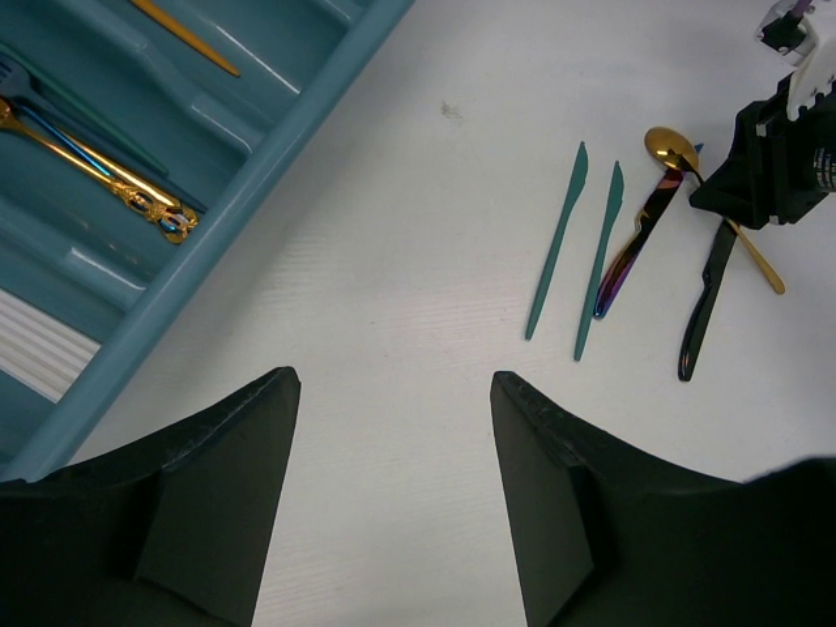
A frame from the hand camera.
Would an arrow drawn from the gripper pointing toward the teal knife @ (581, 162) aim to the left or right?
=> right
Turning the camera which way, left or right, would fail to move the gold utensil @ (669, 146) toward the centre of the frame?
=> left
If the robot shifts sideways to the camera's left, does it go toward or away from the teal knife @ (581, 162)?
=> away from
